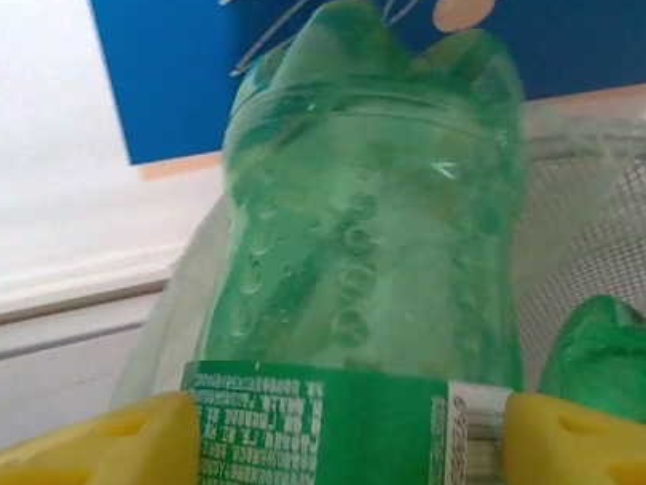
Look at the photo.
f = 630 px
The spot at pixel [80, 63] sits 0.292 m from the camera.
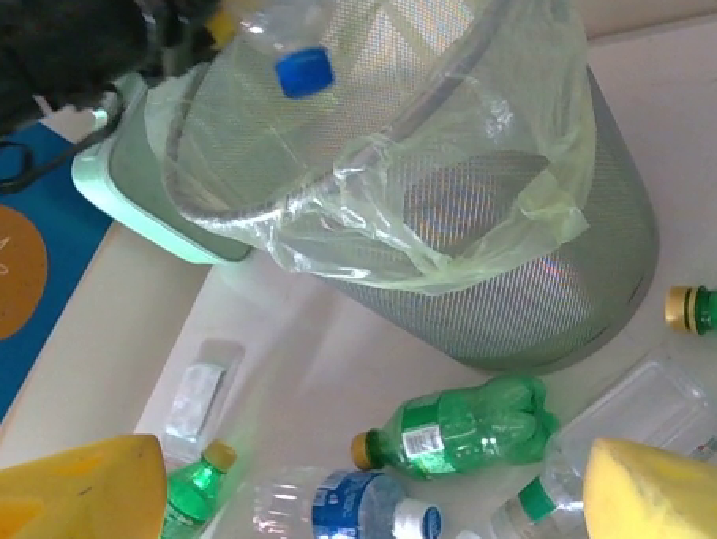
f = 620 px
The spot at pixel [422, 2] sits 0.459 m from the camera.
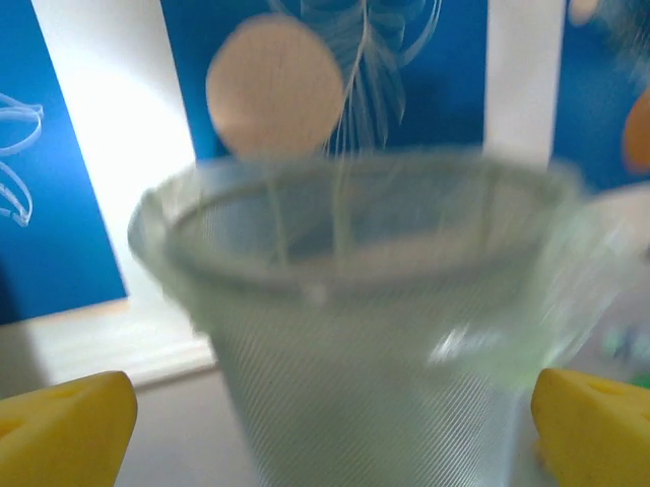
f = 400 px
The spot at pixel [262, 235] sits 0.371 m from the camera.
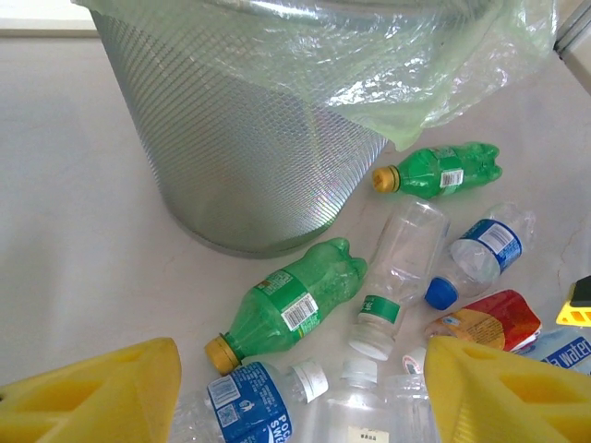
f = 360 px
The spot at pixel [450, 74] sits 0.170 m from the camera.
